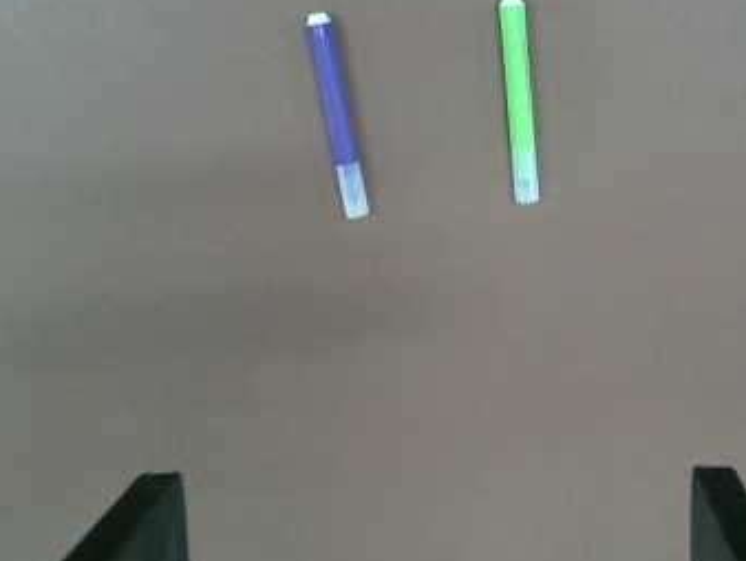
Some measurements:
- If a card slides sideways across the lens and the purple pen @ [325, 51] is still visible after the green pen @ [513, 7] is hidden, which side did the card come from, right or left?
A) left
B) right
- B) right
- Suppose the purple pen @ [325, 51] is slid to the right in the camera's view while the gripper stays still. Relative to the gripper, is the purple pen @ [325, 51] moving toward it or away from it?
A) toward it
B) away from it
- A) toward it
